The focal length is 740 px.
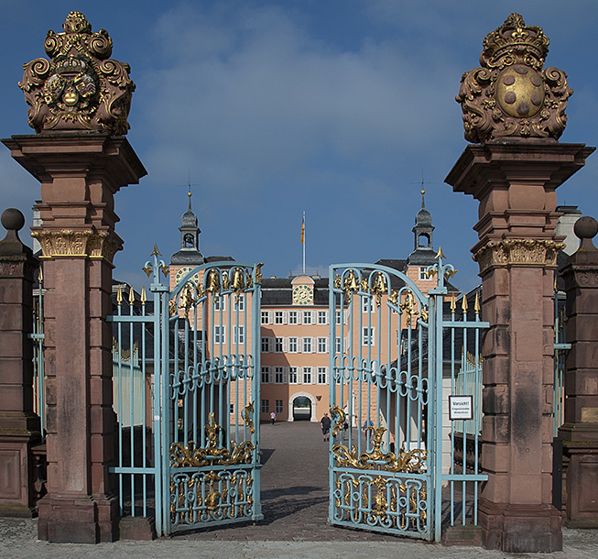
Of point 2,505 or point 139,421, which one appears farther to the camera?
point 139,421

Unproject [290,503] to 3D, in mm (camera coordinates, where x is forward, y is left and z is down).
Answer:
(10896, 121, 3283)

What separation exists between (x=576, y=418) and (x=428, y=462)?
2582 mm

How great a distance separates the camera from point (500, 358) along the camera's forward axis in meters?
7.97

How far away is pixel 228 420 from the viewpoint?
8454 millimetres

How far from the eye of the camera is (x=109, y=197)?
8486 millimetres

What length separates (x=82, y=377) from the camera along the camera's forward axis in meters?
8.01

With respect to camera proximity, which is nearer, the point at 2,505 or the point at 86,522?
the point at 86,522

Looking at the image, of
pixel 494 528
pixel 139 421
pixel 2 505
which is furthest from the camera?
pixel 139 421

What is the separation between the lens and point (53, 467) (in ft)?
26.4

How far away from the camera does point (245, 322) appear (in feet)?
29.7

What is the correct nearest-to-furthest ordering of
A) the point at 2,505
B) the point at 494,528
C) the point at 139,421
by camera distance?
the point at 494,528 → the point at 2,505 → the point at 139,421

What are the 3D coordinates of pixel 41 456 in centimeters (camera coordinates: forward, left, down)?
(988, 342, 235)

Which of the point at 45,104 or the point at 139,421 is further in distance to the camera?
the point at 139,421

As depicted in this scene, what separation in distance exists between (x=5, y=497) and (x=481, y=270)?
6.71m

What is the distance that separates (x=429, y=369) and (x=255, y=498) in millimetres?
2696

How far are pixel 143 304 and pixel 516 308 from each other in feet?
13.3

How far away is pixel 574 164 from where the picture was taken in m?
8.02

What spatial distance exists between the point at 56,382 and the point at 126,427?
5053 millimetres

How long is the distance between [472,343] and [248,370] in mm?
5734

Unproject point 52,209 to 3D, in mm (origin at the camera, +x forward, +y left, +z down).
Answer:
(8166, 2699, -767)

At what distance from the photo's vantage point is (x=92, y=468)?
317 inches

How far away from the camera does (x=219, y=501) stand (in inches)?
343
